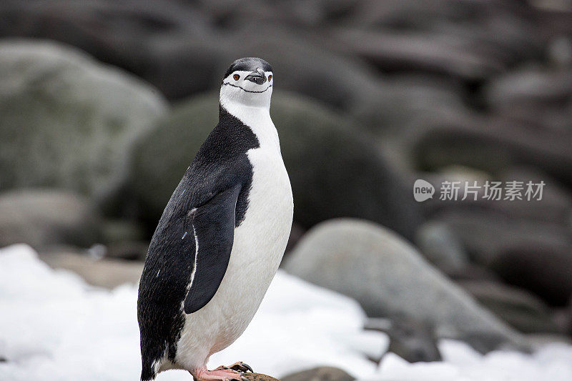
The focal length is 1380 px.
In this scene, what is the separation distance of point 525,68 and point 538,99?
14.3 ft

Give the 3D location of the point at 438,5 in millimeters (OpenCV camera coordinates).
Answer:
(3970, -4817, 35969)

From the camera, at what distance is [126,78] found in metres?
15.0

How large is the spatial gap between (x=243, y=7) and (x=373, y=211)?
2059cm

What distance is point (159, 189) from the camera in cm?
1245

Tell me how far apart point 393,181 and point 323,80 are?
315 inches

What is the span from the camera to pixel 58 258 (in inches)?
386

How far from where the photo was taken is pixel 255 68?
4.98 meters

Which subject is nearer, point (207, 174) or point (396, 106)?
point (207, 174)

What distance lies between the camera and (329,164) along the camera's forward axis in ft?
40.9

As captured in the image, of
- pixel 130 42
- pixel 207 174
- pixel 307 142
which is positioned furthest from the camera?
pixel 130 42

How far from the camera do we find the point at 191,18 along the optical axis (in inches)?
1112

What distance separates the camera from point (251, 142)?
5.14m

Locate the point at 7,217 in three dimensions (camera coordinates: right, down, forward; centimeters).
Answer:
(-214, 21, 1063)

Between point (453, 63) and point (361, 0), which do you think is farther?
point (361, 0)

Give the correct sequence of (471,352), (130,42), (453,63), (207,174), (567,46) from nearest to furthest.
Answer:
1. (207,174)
2. (471,352)
3. (130,42)
4. (453,63)
5. (567,46)

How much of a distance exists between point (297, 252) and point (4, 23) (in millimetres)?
10136

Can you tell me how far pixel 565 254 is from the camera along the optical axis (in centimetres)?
1274

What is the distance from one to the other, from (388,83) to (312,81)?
5.07 meters

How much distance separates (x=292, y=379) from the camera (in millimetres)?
6957

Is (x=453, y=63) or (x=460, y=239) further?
(x=453, y=63)

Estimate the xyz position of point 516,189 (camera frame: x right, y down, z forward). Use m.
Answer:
(1.44, -0.01, 8.61)

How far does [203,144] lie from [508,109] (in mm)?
20857
